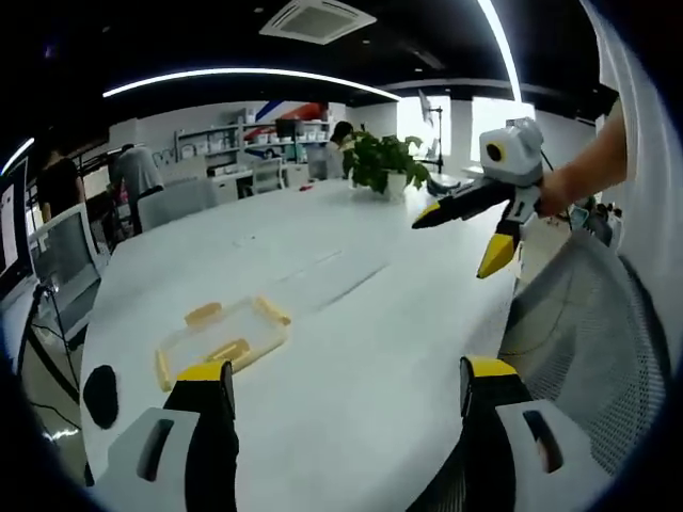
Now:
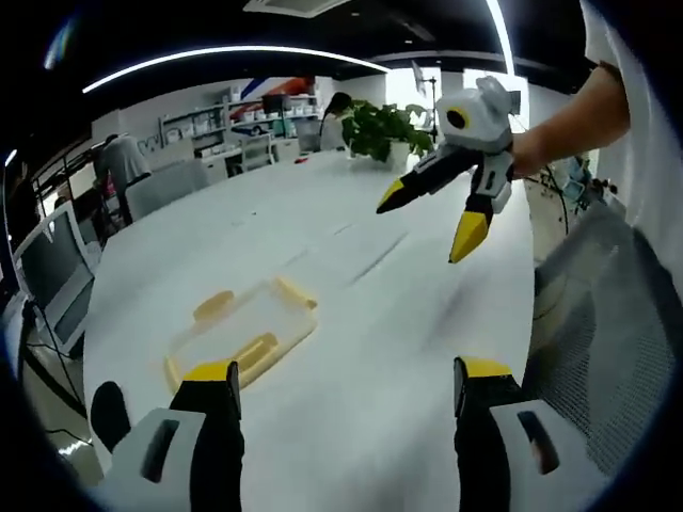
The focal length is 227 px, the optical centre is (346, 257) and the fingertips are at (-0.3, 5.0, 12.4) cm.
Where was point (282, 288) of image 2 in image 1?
[262, 305]
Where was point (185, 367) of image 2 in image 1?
[172, 361]
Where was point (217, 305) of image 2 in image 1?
[206, 313]
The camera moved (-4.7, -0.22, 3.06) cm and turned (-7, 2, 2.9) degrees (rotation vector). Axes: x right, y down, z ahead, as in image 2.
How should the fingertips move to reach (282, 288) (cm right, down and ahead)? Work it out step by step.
Match in image 1: (262, 305)
Lens distortion: too large to triangulate
Estimated depth ≈ 29.3 cm
Right of the camera ≈ -8.6 cm
Down from the camera ≈ 4.1 cm
Offset = (right, down, depth) - fingertips = (-8.6, 4.1, 29.3) - (-0.3, 5.0, 12.4) = (-8.3, -0.9, 16.9) cm
Is that point where the fingertips would close? no
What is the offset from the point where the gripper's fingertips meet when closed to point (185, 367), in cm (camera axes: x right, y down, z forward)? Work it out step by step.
Match in image 1: (172, 361)
Lens distortion: too large to triangulate
Estimated depth ≈ 18.9 cm
Right of the camera ≈ -18.7 cm
Down from the camera ≈ 12.8 cm
Offset = (right, down, depth) - fingertips = (-18.7, 12.8, 18.9) - (-0.3, 5.0, 12.4) = (-18.4, 7.8, 6.5) cm
Is that point where the fingertips would close? no
